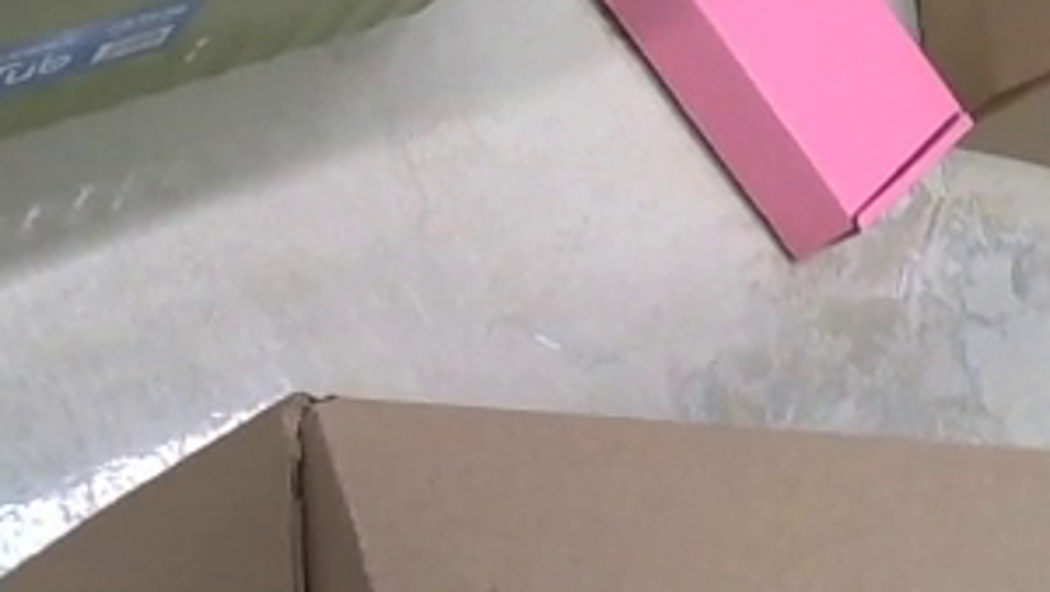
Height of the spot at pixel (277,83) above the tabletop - 0 millimeters
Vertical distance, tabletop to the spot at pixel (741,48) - 26 millimeters
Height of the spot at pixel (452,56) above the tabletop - 0 millimeters
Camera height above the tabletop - 331 millimeters
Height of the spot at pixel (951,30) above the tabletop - 16 millimeters
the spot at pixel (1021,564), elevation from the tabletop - 186 millimeters
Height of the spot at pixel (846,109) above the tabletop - 26 millimeters
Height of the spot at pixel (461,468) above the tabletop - 184 millimeters
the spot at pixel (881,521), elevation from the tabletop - 185 millimeters
